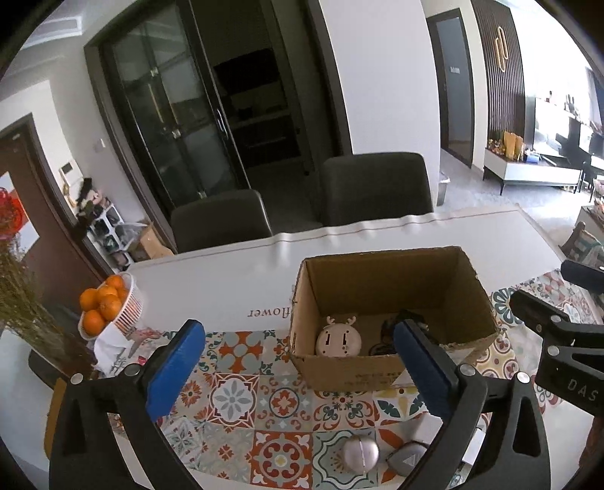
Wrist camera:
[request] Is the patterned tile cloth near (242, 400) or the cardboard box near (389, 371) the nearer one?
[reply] the cardboard box
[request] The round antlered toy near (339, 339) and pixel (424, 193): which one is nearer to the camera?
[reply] the round antlered toy near (339, 339)
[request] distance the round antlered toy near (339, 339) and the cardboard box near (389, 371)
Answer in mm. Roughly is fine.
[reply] roughly 115 mm
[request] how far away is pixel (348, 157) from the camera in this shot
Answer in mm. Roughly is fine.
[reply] roughly 724 mm
